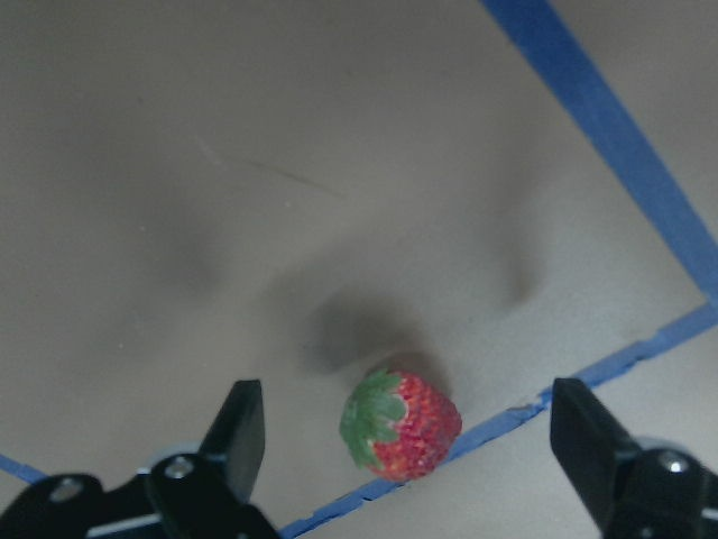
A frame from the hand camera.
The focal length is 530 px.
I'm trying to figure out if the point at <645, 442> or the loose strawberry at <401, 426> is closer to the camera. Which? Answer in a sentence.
In this photo, of the point at <645, 442> and the loose strawberry at <401, 426>, the one closer to the camera is the loose strawberry at <401, 426>.
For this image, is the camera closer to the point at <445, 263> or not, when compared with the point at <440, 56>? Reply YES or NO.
NO
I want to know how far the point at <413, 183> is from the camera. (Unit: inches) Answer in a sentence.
Seen from the camera, the point at <413, 183> lies at a depth of 5 inches.
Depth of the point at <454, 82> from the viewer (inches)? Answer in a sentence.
The estimated depth of the point at <454, 82> from the camera is 5 inches.
